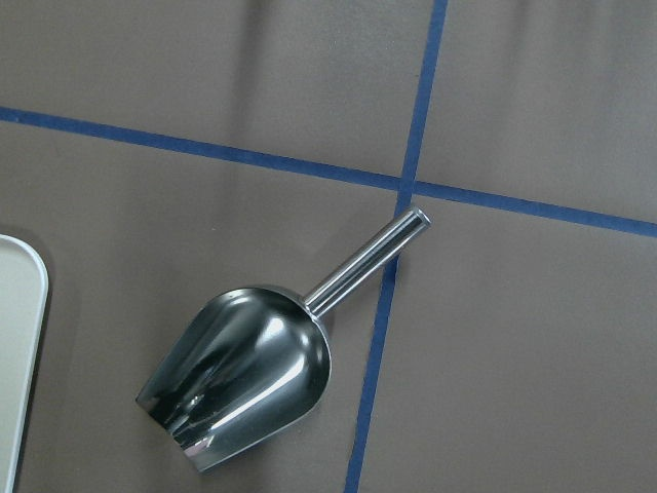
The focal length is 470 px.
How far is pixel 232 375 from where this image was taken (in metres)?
0.327

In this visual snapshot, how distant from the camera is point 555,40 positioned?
343 mm

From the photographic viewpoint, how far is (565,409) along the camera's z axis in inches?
13.69

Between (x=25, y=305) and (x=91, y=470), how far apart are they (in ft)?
0.427

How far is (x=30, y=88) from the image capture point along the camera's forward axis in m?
0.343

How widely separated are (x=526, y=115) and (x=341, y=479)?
0.297 m

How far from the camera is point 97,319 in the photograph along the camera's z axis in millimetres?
345

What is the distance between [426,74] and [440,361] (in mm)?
208

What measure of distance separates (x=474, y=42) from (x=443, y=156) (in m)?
0.085

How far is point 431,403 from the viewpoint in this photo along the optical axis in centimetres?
34.7

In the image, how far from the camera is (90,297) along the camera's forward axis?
13.58 inches

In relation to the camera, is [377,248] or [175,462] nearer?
[377,248]

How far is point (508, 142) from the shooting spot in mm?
344

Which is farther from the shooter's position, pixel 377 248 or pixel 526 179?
pixel 526 179

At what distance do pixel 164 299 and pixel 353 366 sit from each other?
146 mm

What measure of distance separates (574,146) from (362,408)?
245mm

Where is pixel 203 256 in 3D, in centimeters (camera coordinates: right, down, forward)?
(-9.2, 0.8, 34.5)

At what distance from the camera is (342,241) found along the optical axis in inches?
13.58

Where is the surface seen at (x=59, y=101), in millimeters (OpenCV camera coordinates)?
(-196, -104, 343)

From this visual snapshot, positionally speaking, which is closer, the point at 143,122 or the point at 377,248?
the point at 377,248

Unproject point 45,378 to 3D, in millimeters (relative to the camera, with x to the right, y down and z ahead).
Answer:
(-207, 98, 346)
